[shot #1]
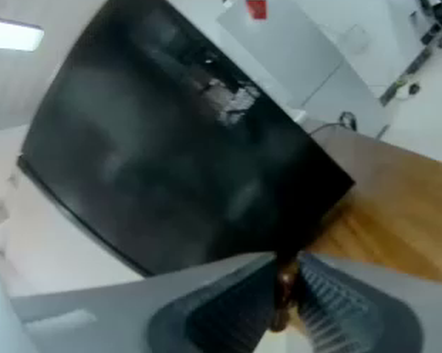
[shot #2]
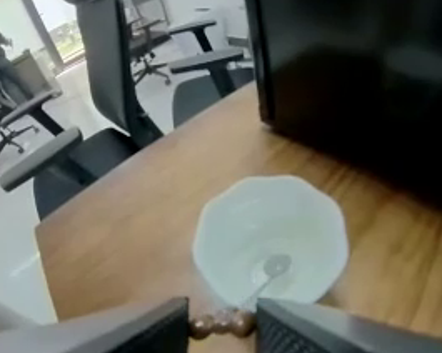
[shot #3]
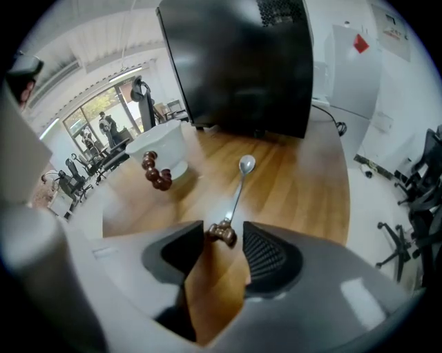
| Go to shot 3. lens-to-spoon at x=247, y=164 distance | 17.4 cm |
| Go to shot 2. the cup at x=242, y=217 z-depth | 19.4 cm |
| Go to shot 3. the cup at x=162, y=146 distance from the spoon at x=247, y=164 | 13.4 cm |
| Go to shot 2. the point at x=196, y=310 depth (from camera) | 21.9 cm |
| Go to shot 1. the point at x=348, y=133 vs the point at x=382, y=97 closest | The point at x=348, y=133 |
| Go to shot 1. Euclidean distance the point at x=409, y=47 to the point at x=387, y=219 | 225.9 cm |
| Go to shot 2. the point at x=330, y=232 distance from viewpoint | 15.9 cm |
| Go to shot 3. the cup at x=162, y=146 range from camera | 13.0 cm |
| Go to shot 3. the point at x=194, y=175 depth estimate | 18.5 cm |
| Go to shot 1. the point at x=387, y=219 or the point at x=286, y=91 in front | The point at x=387, y=219 |
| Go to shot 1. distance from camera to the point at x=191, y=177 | 30.0 cm |
